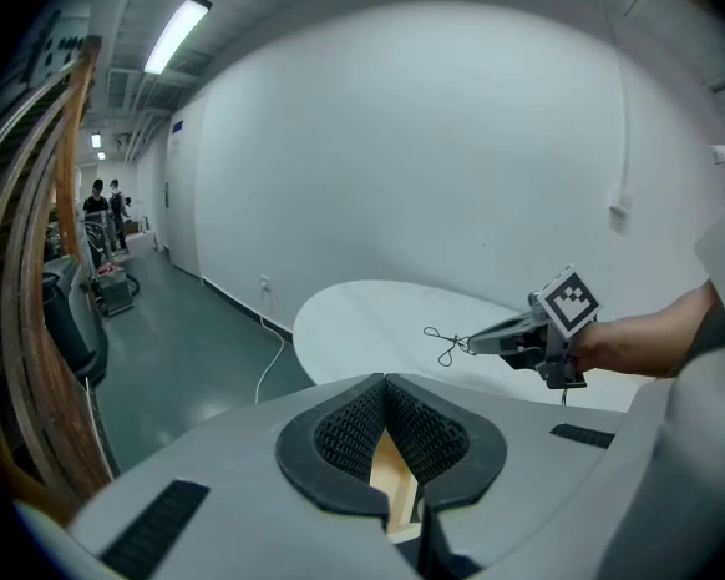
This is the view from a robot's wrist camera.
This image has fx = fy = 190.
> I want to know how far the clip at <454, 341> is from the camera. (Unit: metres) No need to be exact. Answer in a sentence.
The clip at <454, 341> sits 0.44 meters from the camera.
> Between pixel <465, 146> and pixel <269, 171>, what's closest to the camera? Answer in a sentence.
Of pixel <269, 171> and pixel <465, 146>, the one nearer the lens is pixel <465, 146>.
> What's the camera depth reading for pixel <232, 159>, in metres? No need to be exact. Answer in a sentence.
The z-distance from the camera to pixel <232, 159> is 1.07 meters.
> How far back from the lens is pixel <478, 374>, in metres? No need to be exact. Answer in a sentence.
In camera coordinates, pixel <478, 374> has a depth of 0.34 meters.
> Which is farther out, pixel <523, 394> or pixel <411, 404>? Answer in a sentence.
Between pixel <411, 404> and pixel <523, 394>, the one that lies farther from the camera is pixel <523, 394>.
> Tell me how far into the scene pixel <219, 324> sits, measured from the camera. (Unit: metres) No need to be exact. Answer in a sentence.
By my estimate, pixel <219, 324> is 1.39 meters from the camera.
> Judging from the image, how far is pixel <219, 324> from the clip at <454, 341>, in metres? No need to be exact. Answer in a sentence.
The vector from pixel <219, 324> to the clip at <454, 341> has a length of 1.73 meters.
